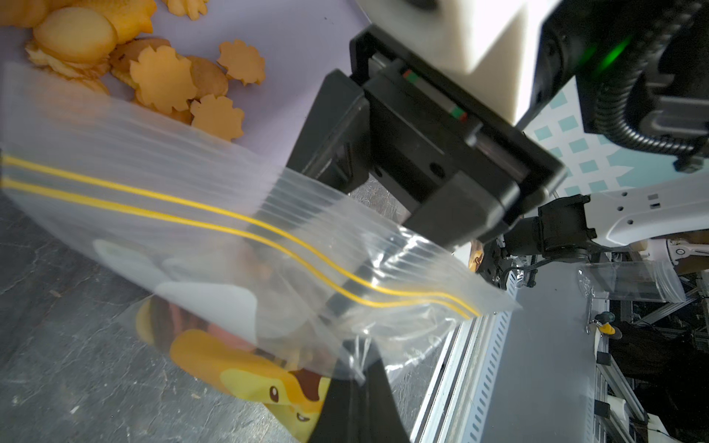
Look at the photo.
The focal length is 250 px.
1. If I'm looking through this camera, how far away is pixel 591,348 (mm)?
Roughly 618 mm.
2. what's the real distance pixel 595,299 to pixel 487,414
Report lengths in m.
Roughly 0.576 m.
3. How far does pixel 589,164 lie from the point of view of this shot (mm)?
Roughly 589 mm.
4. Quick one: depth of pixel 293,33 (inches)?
Roughly 11.5 in.
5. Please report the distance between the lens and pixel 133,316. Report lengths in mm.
Roughly 178 mm.
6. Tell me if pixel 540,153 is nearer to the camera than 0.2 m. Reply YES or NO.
YES.
